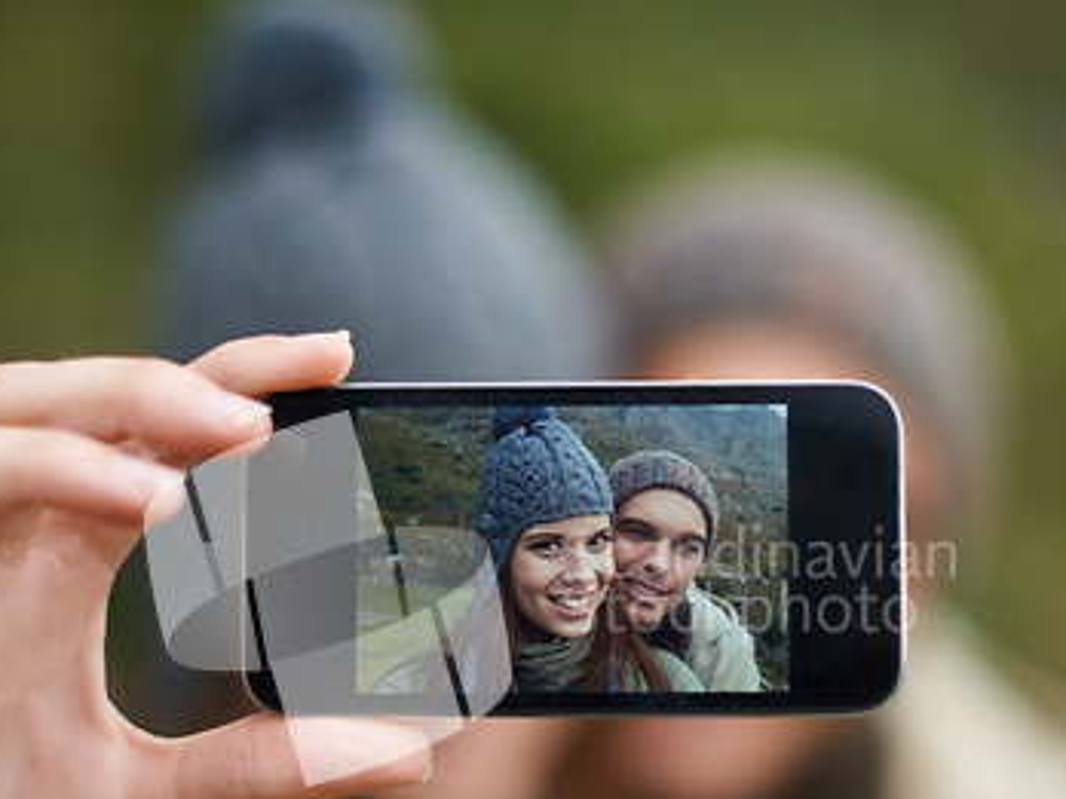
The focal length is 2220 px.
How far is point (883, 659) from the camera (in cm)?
70.4
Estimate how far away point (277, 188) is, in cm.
101.7
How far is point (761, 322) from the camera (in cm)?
114.2
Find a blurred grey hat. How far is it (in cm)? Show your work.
Position in the image: (819, 283)
Opposite edges: (629, 197), (1000, 368)
Span in the image = √((1000 - 629)² + (368 - 197)²) = 409 px
Physical span ≈ 22.0 cm
Depth = focal length × physical span / span in the image = 2220 × 22.0 / 409 = 119.4 cm
